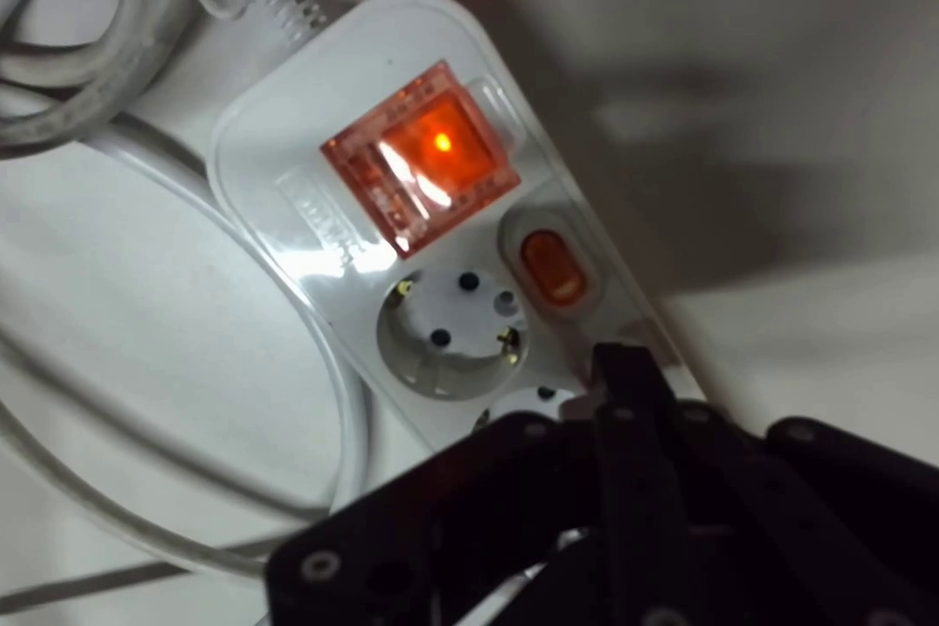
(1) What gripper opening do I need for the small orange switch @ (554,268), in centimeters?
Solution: About 1.2 cm
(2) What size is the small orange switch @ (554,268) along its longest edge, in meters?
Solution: About 0.022 m
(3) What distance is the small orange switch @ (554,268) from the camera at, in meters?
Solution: About 0.161 m
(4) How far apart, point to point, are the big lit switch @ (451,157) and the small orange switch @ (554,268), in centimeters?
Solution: About 3.7 cm
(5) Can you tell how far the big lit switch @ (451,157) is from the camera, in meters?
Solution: About 0.148 m
